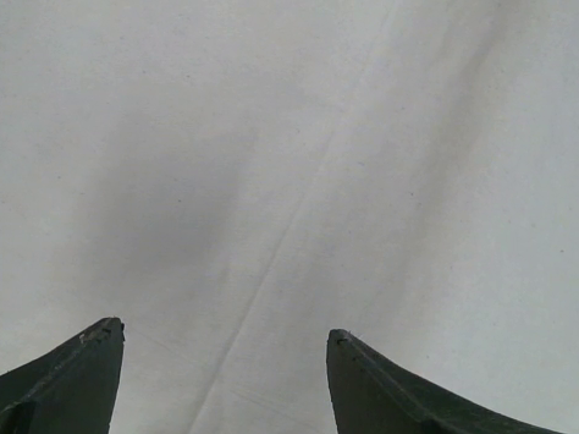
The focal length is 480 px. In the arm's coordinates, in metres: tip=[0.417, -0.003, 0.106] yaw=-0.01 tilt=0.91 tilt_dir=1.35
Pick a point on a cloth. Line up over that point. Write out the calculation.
Cloth: at (237, 166)
Going straight down, the gripper lands at: (178, 313)
Gap right in the image ≈ 0.026 m
Gap up in the image ≈ 0.073 m
Image right, in the arm's axes = (cos(yaw), sin(yaw)) = (cos(-0.01), sin(-0.01)) = (1.000, -0.010)
Image up, in the arm's axes = (-sin(yaw), cos(yaw)) = (0.010, 1.000)
Move = gap right · image right + gap up · image up = 0.026 · (1.000, -0.010) + 0.073 · (0.010, 1.000) = (0.027, 0.073) m
New position = tip + move = (0.417, -0.003) + (0.027, 0.073) = (0.444, 0.070) m
Length of the move = √(0.027² + 0.073²) = 0.078 m
Lined up to begin with (within 0.02 m)? 0.078 ≥ 0.02, so no
